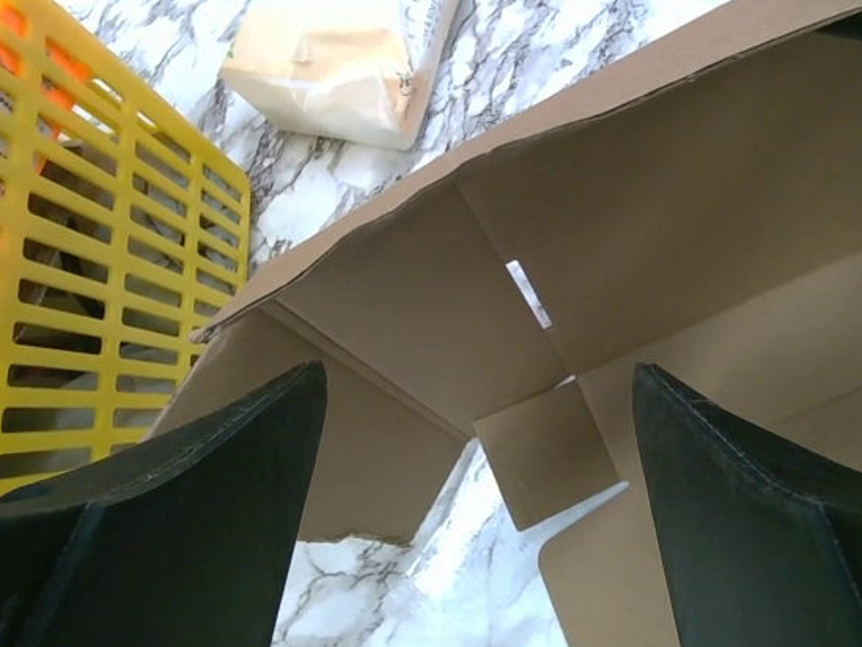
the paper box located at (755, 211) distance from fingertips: 14 cm
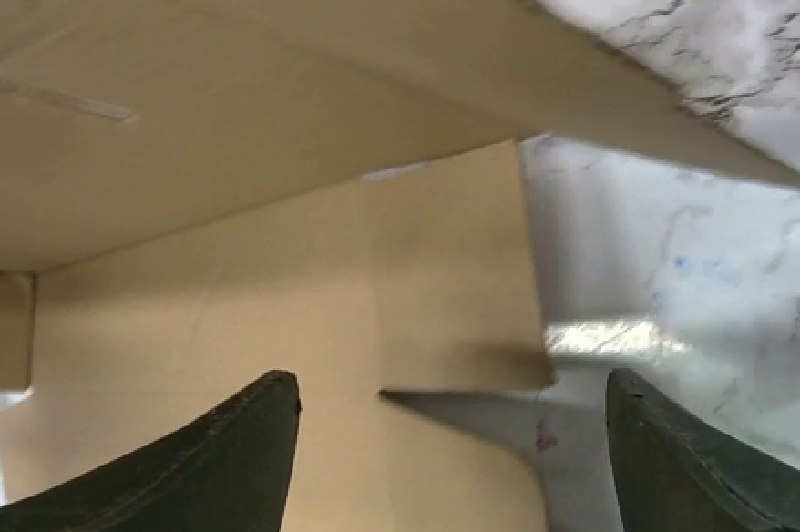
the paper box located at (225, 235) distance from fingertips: 13 cm
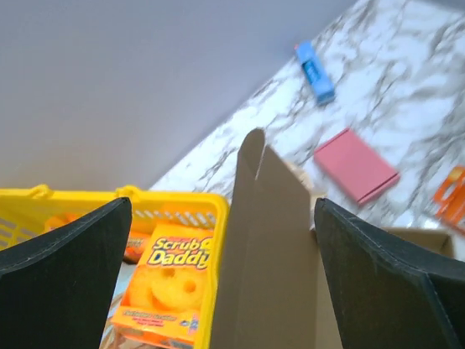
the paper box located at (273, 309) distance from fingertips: 27 cm
